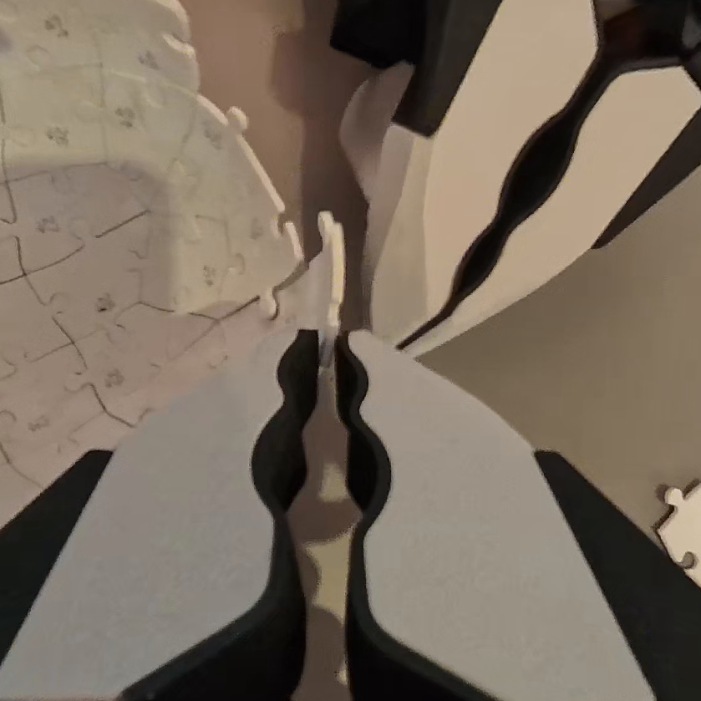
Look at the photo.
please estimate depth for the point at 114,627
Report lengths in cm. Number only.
6.7
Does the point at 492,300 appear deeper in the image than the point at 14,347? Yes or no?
yes
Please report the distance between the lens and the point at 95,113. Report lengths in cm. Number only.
16.5
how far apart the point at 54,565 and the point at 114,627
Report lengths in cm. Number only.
1.2
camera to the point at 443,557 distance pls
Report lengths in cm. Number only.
7.8
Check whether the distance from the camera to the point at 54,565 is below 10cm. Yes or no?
yes
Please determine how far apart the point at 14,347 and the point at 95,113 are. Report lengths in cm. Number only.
6.3
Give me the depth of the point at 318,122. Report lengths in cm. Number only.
22.2
